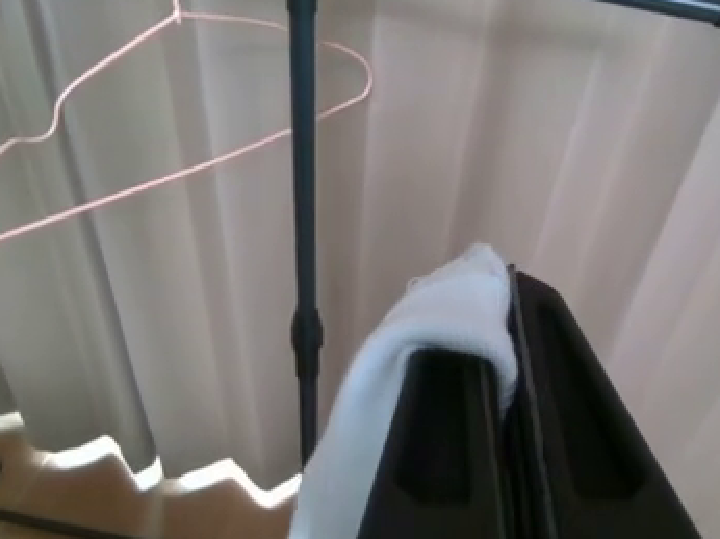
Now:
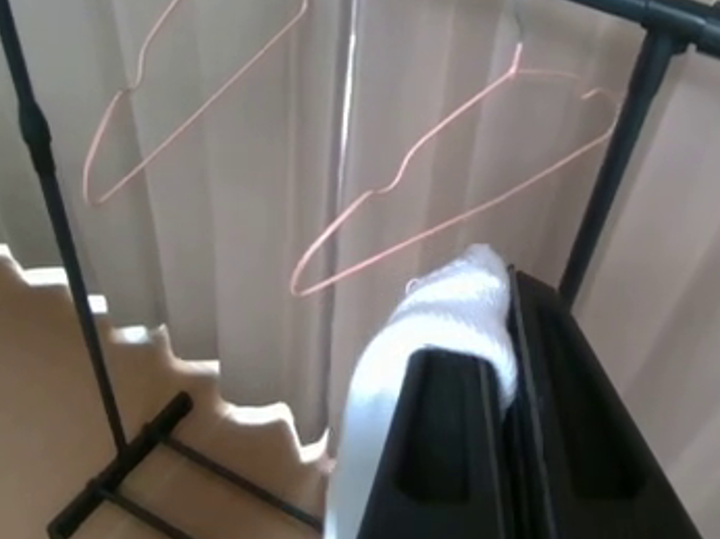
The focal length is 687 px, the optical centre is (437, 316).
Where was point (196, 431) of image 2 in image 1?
[10, 492]
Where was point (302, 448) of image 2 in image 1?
[137, 477]
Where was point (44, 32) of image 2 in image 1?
out of view
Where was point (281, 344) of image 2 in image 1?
[82, 375]
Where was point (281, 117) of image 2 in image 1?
[1, 128]
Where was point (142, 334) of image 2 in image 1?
out of view
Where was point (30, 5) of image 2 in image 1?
out of view
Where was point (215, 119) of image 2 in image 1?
out of view
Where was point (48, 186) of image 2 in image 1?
out of view
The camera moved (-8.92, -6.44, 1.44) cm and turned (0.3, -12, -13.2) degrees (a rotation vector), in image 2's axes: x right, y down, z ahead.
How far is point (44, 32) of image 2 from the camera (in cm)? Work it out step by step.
Same point in image 1: out of view, so can't triangulate
Depth by eye ≈ 115.2 cm
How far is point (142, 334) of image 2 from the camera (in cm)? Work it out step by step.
Same point in image 1: out of view, so can't triangulate
Depth by eye ≈ 177.0 cm
